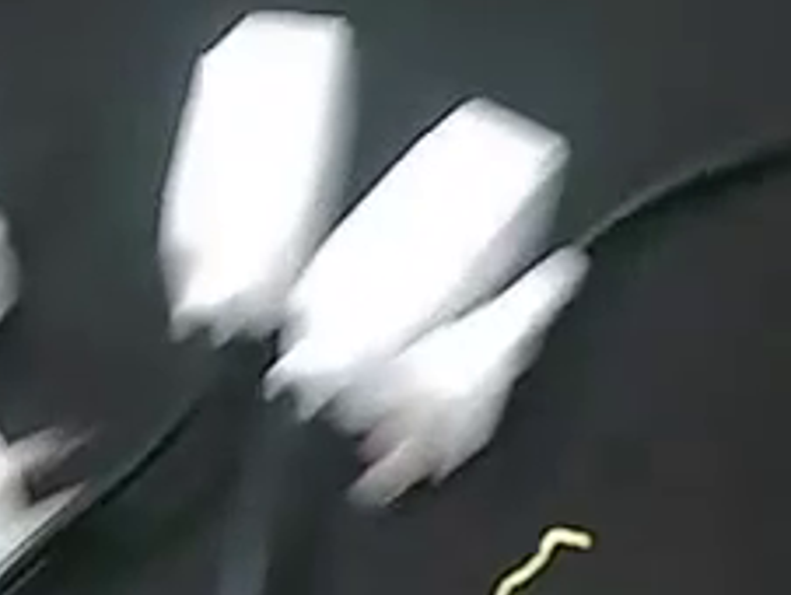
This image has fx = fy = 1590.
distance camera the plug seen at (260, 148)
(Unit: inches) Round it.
about 10 inches
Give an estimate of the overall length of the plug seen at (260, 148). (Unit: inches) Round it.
about 2 inches
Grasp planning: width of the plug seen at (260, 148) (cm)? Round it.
about 3 centimeters
